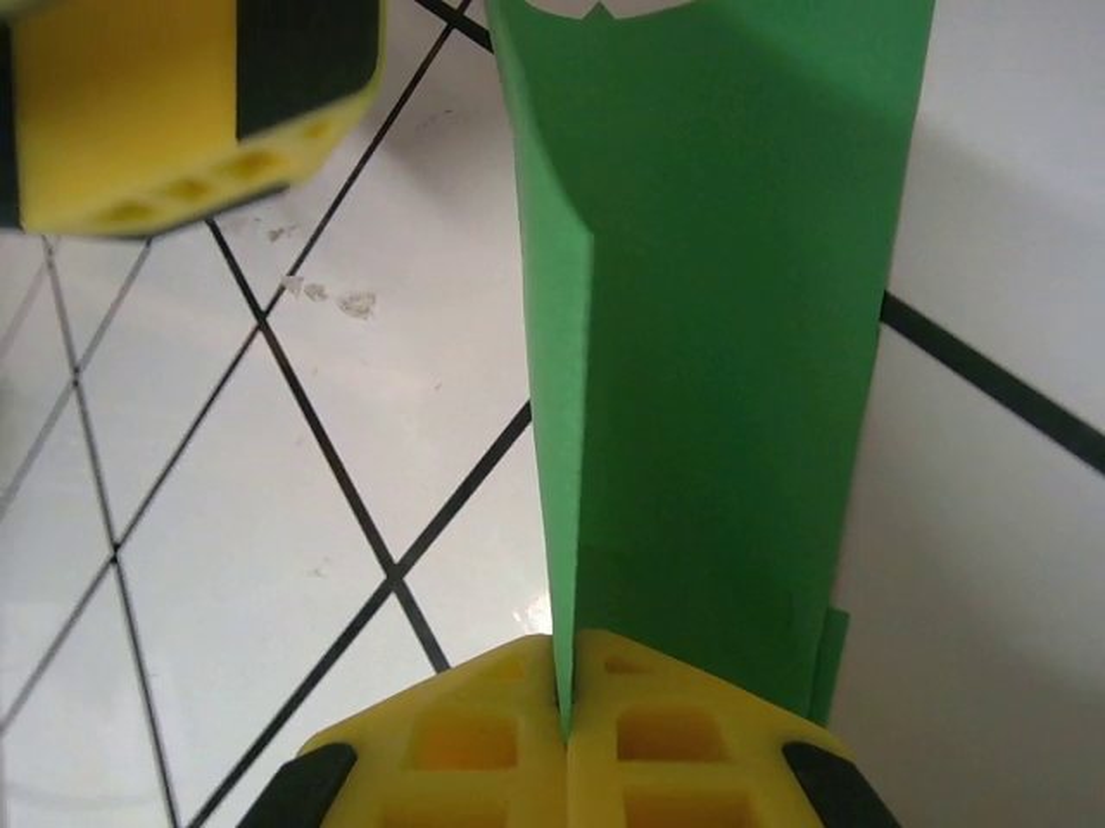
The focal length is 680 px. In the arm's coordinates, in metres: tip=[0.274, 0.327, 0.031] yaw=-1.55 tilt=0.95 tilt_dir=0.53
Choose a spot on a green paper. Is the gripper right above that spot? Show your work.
Green paper: at (712, 147)
Going straight down, the gripper lands at: (639, 668)
Gap right in the image ≈ 0.024 m
Gap up in the image ≈ 0.084 m
Image right, in the arm's axes = (cos(yaw), sin(yaw)) = (cos(-1.55), sin(-1.55)) = (0.021, -1.000)
Image up, in the arm's axes = (-sin(yaw), cos(yaw)) = (1.000, 0.021)
Move = gap right * image right + gap up * image up = 0.024 * (0.021, -1.000) + 0.084 * (1.000, 0.021) = (0.085, -0.022) m
Goal = tip + move = (0.274, 0.327) + (0.085, -0.022) = (0.359, 0.305) m
Length of the move = sqrt(0.085^2 + (-0.022)^2) = 0.088 m
Lined up (within 0.02 m)? 0.088 >= 0.02, so no
